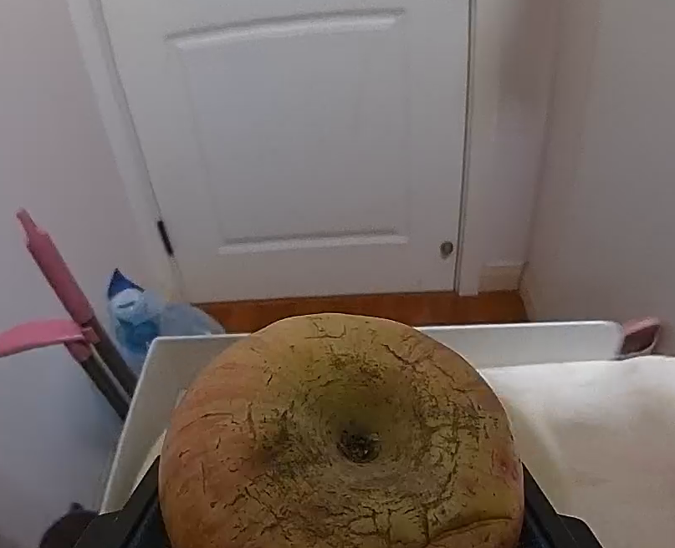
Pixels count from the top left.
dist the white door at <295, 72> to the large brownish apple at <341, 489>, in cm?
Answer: around 105.2cm
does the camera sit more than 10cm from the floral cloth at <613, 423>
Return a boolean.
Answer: true
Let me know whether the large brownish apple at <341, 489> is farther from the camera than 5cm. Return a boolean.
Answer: true
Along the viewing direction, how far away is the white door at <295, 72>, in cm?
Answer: around 101.4cm
